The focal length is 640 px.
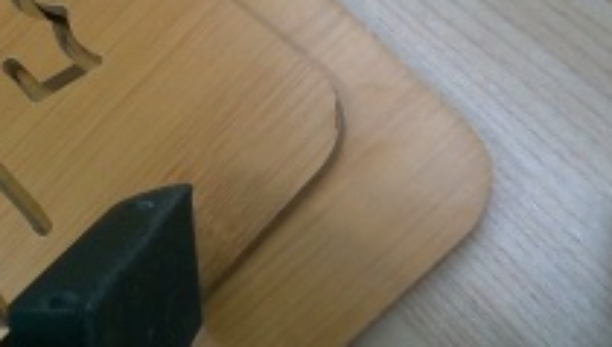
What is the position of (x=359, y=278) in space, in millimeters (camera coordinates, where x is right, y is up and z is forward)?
(9, -17, 103)

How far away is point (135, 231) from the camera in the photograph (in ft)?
0.258

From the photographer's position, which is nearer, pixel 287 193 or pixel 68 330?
pixel 68 330

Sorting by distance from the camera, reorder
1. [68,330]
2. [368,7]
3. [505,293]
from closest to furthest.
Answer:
[68,330]
[505,293]
[368,7]

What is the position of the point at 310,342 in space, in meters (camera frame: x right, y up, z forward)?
(0.001, -0.027, 0.103)

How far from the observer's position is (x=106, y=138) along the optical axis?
0.121m

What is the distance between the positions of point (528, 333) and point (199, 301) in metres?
0.055

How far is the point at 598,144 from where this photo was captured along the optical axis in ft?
0.352

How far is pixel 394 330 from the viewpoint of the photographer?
0.349ft

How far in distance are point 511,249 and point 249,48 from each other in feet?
0.196

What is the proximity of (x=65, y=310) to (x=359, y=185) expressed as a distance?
0.183 ft

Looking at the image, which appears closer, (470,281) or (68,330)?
(68,330)

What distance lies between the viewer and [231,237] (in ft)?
0.360

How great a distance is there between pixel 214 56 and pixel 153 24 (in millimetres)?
15

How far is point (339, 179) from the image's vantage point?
4.28 inches

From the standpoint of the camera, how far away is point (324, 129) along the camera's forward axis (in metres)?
0.112

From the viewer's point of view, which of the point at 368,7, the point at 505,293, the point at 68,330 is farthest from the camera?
the point at 368,7

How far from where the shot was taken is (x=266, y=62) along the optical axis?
118mm

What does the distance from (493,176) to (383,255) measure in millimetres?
25

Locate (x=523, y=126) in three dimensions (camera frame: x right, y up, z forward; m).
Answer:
(0.039, 0.008, 0.112)

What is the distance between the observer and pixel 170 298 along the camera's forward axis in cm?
8.3

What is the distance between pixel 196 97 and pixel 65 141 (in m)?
0.026

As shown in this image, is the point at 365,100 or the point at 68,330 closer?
the point at 68,330
